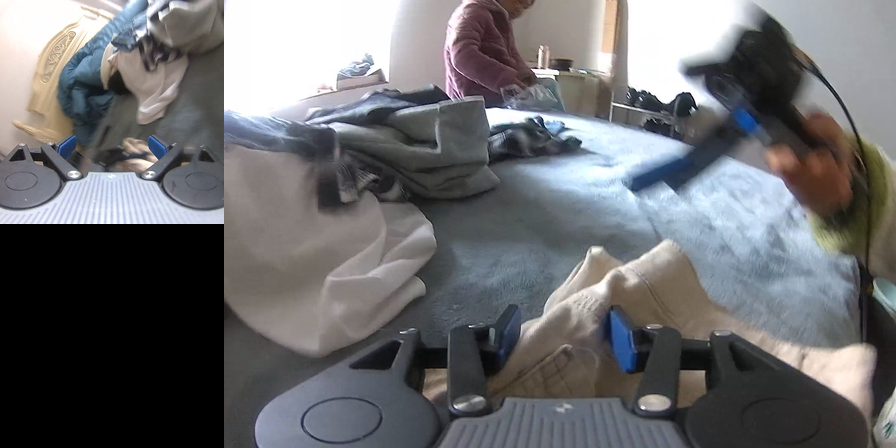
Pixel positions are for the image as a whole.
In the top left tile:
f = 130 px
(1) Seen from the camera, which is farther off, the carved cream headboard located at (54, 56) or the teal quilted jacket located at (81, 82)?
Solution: the carved cream headboard
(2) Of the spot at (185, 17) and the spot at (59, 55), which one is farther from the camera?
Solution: the spot at (59, 55)
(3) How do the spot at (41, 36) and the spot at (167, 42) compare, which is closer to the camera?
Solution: the spot at (167, 42)
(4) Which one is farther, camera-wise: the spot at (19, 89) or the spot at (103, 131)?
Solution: the spot at (19, 89)
